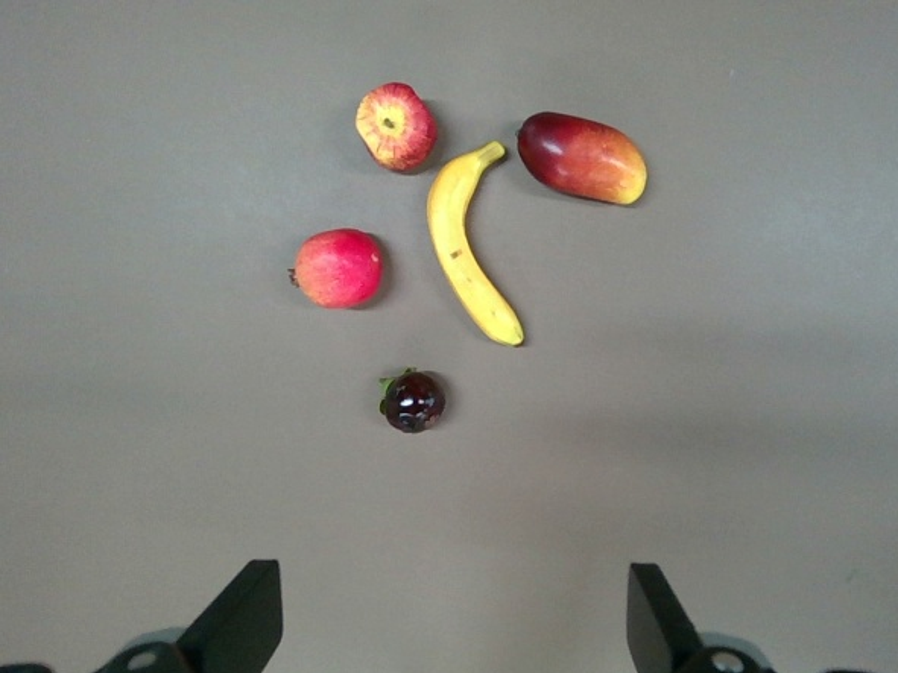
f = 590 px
<question>Relative to my fingertips, how far to the side is the banana at column 453, row 186?</question>
<answer>2.5 centimetres to the left</answer>
<question>Is the apple at column 397, row 128 higher or lower than the gripper's aim point in the wrist camera, and by what distance?</question>
<answer>24.0 centimetres up</answer>
<question>What lateral offset do the fingertips have to make up to be aligned with the apple at column 397, row 128?</question>
<answer>7.1 centimetres to the left</answer>
